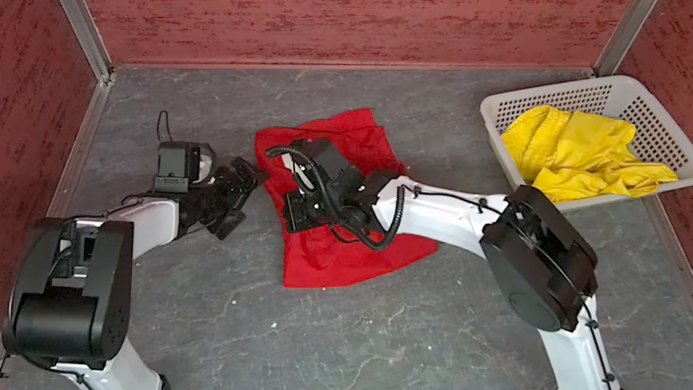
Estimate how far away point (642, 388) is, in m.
0.82
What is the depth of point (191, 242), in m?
0.96
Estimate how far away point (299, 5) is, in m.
1.13
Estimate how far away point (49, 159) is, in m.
1.05
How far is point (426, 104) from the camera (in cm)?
117.9
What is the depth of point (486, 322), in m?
0.87
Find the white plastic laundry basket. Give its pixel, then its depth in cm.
(657, 135), 103.8 cm
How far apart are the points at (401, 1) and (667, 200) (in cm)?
67.8
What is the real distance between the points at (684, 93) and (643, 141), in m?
0.12
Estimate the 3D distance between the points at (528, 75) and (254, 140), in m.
0.66
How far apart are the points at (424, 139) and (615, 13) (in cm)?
51.2
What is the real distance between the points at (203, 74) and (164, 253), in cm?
45.0
